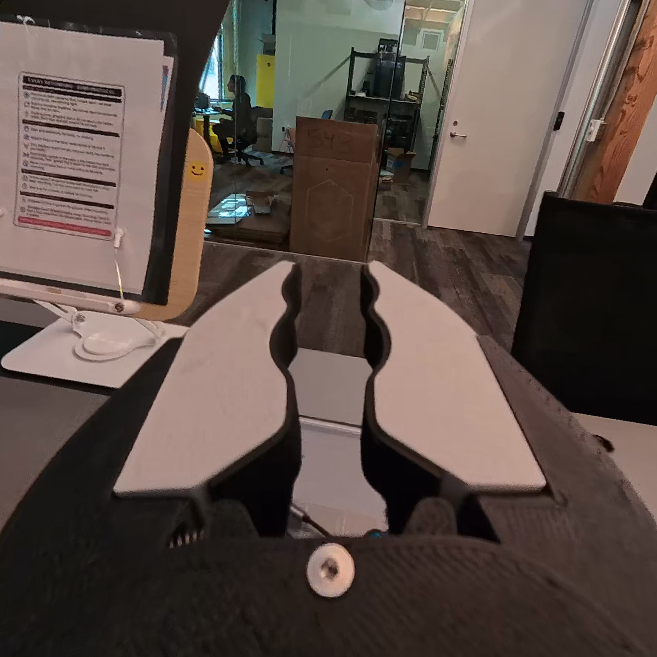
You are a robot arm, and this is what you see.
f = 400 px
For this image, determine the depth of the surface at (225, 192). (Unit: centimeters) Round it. About 444 cm
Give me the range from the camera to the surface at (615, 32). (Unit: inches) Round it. About 128 in
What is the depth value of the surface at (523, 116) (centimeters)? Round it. About 344 cm
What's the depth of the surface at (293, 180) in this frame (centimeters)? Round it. About 272 cm
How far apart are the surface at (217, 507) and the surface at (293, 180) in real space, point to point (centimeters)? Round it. About 288 cm
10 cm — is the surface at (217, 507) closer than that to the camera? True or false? True
